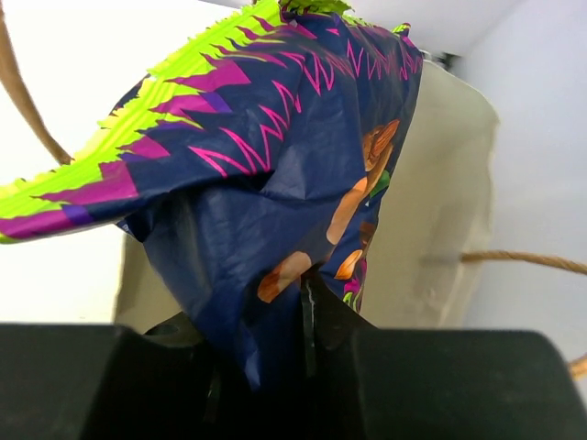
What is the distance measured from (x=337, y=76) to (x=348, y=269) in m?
0.077

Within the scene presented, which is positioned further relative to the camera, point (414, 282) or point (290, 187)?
point (414, 282)

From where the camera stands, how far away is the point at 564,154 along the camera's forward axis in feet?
1.152

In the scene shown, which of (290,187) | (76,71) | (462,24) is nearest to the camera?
(290,187)

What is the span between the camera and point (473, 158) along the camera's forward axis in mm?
446

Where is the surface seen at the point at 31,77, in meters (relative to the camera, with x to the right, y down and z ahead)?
(-0.296, -0.167, 0.401)

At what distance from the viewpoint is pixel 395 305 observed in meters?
0.441

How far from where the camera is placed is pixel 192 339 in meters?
0.067

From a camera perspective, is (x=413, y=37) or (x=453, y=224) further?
(x=413, y=37)

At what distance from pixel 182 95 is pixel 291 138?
0.083 ft

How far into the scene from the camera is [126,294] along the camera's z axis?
0.375 metres

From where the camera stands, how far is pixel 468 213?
44.6 cm

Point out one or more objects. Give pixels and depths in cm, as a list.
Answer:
- purple packet [275,183]: 7.9 cm

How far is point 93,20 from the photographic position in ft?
1.399

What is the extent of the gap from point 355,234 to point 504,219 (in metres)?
0.354

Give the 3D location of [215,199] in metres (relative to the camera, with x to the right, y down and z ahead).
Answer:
(-0.015, -0.005, 0.071)

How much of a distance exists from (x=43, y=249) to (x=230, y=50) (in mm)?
387

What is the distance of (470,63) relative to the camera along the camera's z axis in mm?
513
